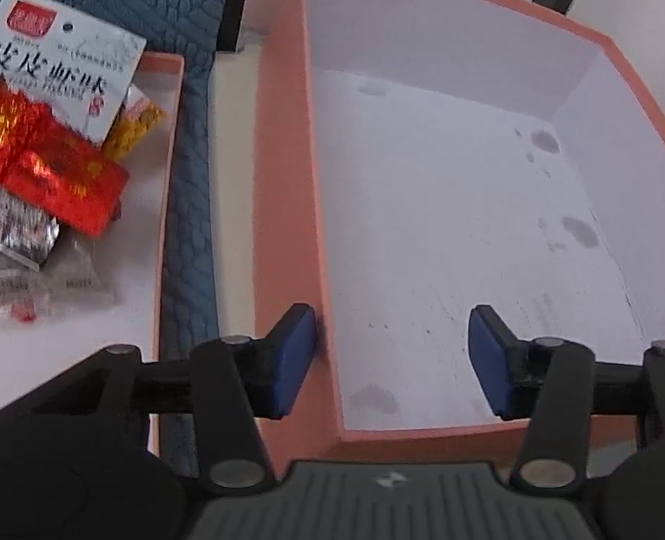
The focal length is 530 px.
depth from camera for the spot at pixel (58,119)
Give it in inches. Its depth is about 11.0 in.
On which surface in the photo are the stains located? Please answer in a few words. The white interior of the box
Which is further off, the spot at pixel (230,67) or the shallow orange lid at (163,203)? The spot at pixel (230,67) is further.
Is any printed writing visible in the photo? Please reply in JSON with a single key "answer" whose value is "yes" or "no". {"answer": "yes"}
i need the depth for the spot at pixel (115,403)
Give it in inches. 3.3 in or so.
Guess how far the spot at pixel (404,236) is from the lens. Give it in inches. Maybe 13.1 in.
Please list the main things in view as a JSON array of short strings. ["black gripper with blue finger pads", "empty box with orange-pink edges and white interior", "shallow tray with orange-pink edge", "packaged items", "blue quilted fabric"]
